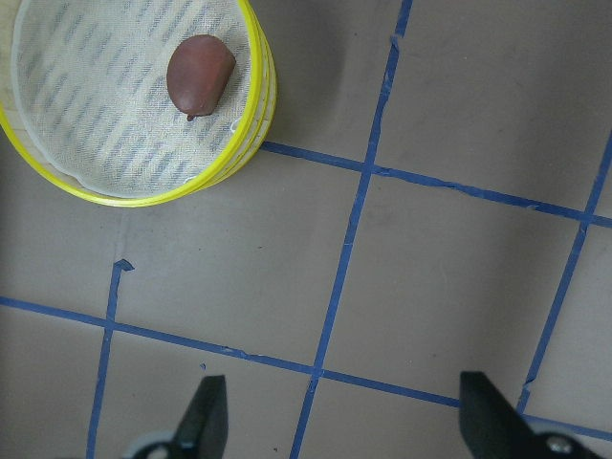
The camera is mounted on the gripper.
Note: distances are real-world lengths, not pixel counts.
Going straight from the point at (563, 443) to the point at (31, 239) covers 53 centimeters.
Taking the point at (563, 443) as the reference, the point at (302, 338) is farther away by 39 centimeters.
When the point at (553, 240) and the point at (464, 400) are compared by camera distance, the farther is the point at (553, 240).
